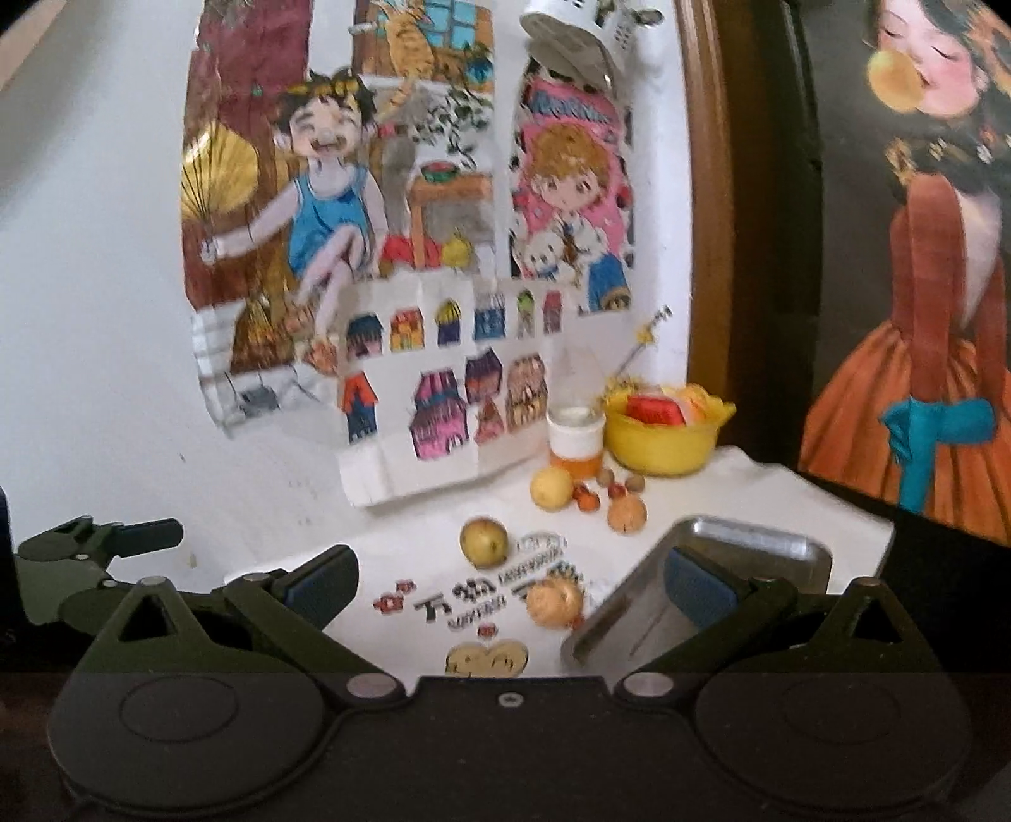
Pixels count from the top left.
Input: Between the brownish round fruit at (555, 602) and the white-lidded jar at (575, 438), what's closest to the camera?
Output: Of the brownish round fruit at (555, 602) and the white-lidded jar at (575, 438), the shallower in depth is the brownish round fruit.
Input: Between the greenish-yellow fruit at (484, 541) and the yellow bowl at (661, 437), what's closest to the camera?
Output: Of the greenish-yellow fruit at (484, 541) and the yellow bowl at (661, 437), the shallower in depth is the greenish-yellow fruit.
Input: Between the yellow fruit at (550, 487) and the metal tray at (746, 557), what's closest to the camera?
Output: Of the yellow fruit at (550, 487) and the metal tray at (746, 557), the shallower in depth is the metal tray.
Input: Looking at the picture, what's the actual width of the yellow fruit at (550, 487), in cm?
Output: Edge to edge, the yellow fruit at (550, 487) spans 5.6 centimeters.
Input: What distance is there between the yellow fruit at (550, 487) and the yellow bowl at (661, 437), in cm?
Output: The estimated distance from the yellow bowl at (661, 437) to the yellow fruit at (550, 487) is 17.2 centimeters.
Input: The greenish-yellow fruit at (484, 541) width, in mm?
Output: The greenish-yellow fruit at (484, 541) is approximately 52 millimeters in width.
